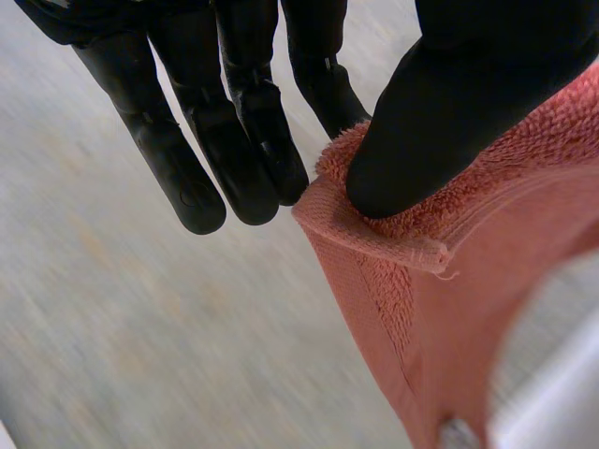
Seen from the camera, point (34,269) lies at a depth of 55.3 cm.
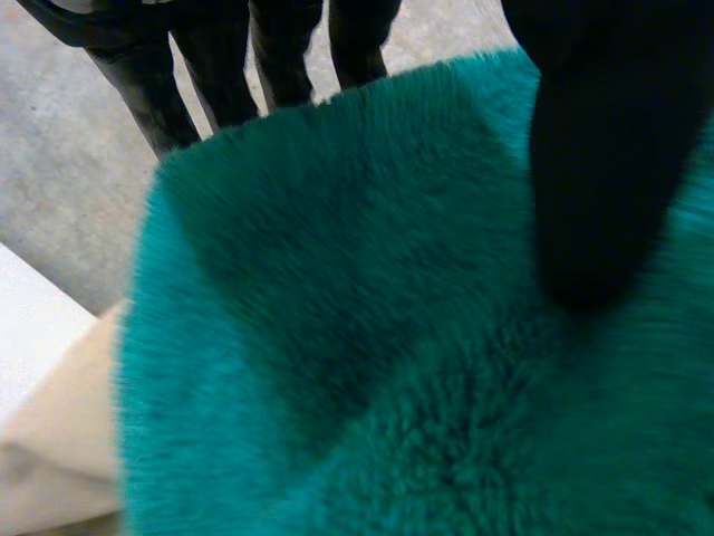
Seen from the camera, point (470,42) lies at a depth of 51.9 cm.
